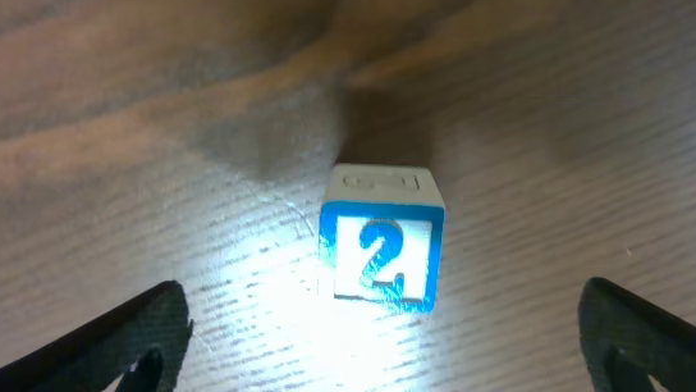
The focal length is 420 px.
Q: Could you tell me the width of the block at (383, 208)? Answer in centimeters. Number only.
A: 2.9
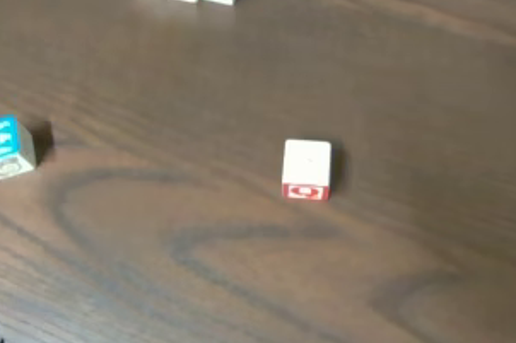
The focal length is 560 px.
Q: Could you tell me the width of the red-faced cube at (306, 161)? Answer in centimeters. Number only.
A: 2.8
